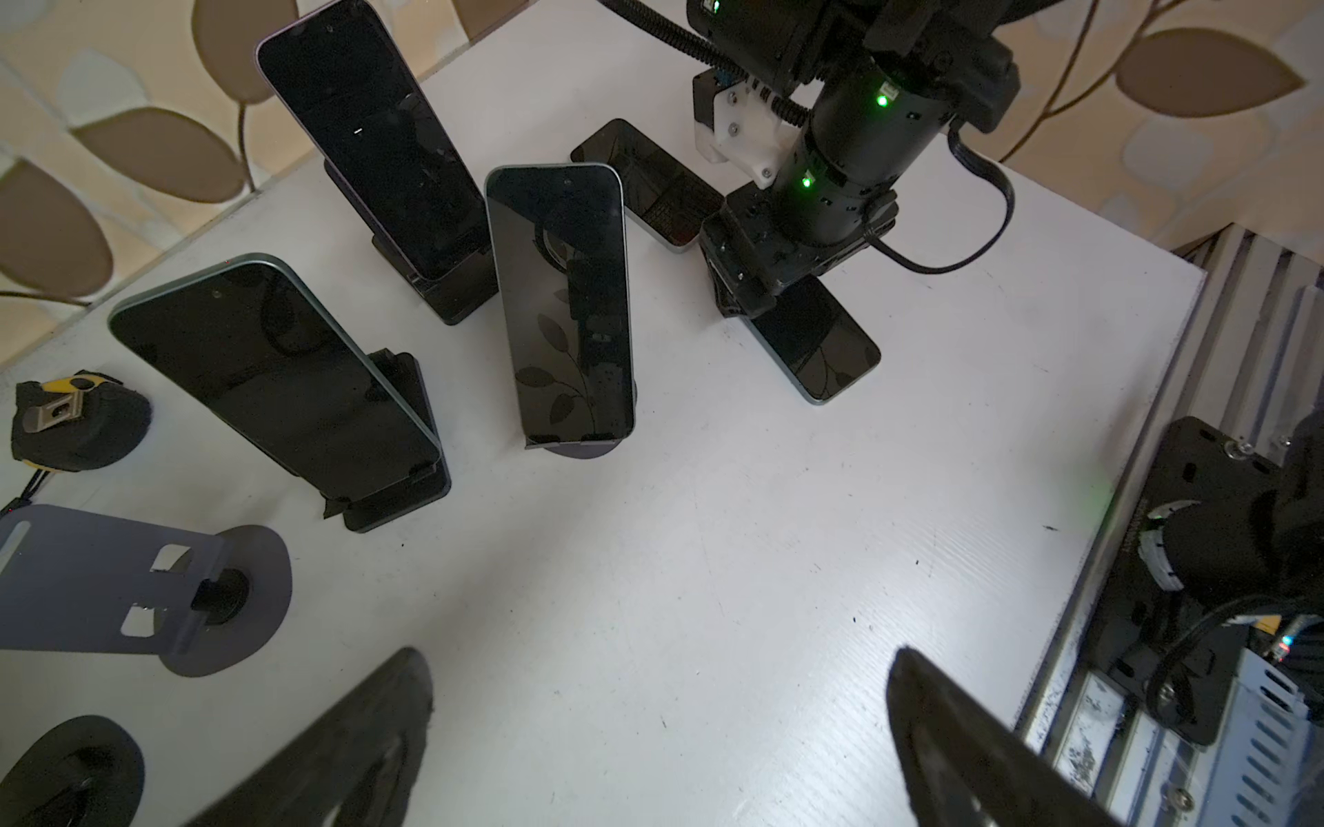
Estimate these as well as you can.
Question: Estimate the real-world distance between the grey stand located at (236,575) and the phone located at (554,208). Measure in inches. Answer in JSON.
Answer: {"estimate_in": 11.9}

Question: How wide do my fingers need to spread to hold the phone located at (554,208)? Measure in inches. Answer in JSON.
Answer: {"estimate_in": 2.7}

Question: checking depth order, the phone located at (554,208) or the grey stand located at (236,575) nearer the camera? Answer in JSON.
Answer: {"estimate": "phone"}

